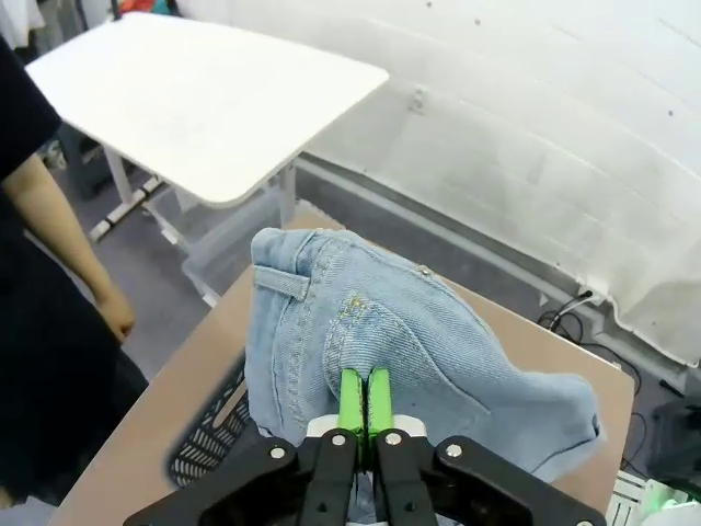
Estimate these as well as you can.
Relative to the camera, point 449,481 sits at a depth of nine centimetres.
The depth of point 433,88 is one hundred thirty-seven centimetres.
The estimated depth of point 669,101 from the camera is eighty-eight centimetres.
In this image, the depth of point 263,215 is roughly one hundred sixty-eight centimetres.
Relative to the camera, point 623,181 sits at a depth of one hundred seventeen centimetres.
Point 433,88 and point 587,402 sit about one hundred forty-three centimetres from each other.
